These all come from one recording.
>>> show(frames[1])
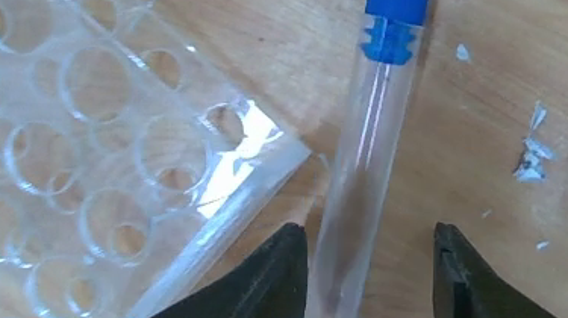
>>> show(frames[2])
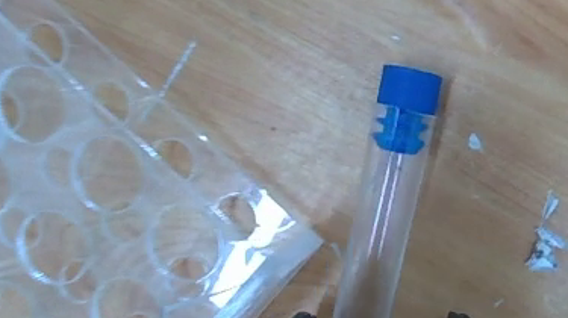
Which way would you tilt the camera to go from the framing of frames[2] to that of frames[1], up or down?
Down

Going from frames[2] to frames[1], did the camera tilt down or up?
Down

